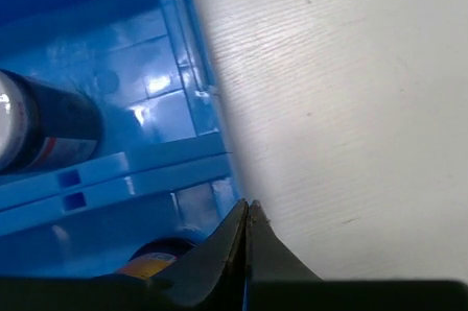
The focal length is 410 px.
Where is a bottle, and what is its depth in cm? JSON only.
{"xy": [0, 122], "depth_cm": 20.5}
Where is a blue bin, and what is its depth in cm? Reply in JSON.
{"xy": [72, 0], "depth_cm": 29.1}
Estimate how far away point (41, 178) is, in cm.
19.3
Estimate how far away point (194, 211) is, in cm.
29.6
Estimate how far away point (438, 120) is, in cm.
28.3
